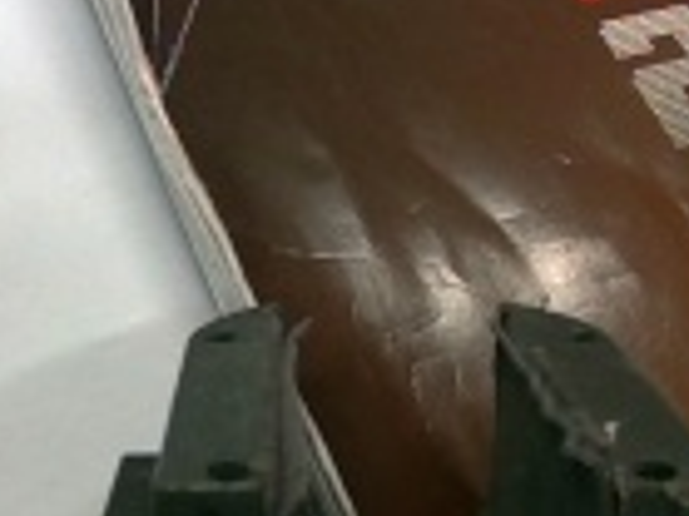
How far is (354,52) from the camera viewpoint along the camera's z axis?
0.131m

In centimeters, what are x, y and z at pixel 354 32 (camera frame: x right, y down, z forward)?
(0.1, -2.7, 13.3)

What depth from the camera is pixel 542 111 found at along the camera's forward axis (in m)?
0.137

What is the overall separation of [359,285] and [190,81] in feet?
0.098

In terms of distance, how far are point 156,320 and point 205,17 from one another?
37 mm

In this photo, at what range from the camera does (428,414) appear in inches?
3.98

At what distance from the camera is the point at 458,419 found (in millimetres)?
102

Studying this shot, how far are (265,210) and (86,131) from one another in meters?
0.028

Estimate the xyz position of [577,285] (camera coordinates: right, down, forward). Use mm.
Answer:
(26, 3, 120)

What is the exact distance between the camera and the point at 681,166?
0.459 ft

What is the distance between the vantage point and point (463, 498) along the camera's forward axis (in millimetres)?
98

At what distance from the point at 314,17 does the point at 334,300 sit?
4.3cm

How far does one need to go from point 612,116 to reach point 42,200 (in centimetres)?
7.3

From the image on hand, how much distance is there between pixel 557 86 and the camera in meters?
0.141

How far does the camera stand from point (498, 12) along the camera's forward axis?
0.147 meters

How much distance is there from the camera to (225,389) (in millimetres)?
81

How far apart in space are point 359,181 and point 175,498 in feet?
0.184

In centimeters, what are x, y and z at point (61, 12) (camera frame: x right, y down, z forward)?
(-3.4, -3.0, 13.2)
